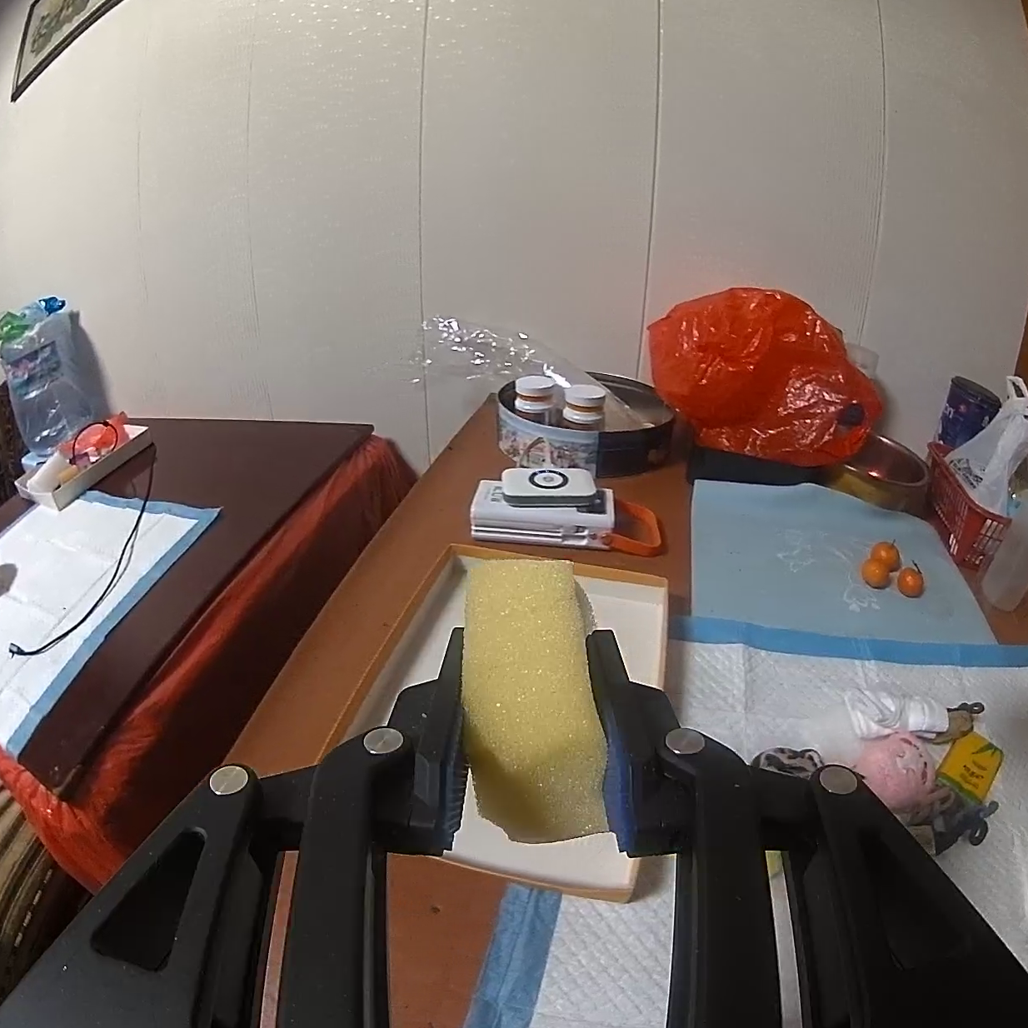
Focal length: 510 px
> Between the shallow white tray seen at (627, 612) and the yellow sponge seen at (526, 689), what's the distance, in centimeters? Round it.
38 cm
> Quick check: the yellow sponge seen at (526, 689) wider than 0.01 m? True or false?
true
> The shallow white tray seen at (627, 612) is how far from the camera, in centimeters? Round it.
46 cm
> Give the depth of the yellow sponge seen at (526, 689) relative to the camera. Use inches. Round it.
4 in
